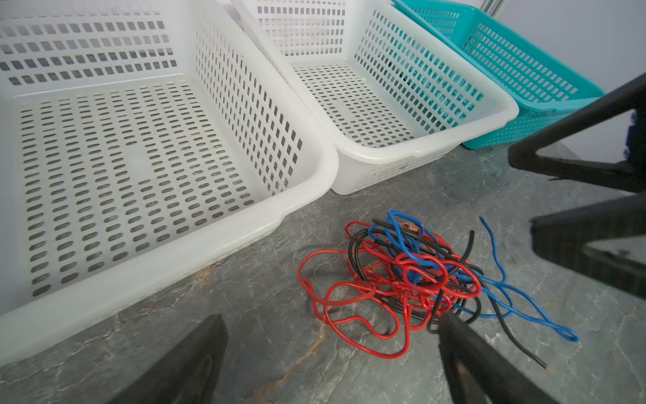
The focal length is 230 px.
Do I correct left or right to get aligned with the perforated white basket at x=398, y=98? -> right
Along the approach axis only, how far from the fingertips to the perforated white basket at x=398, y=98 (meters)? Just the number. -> 0.360
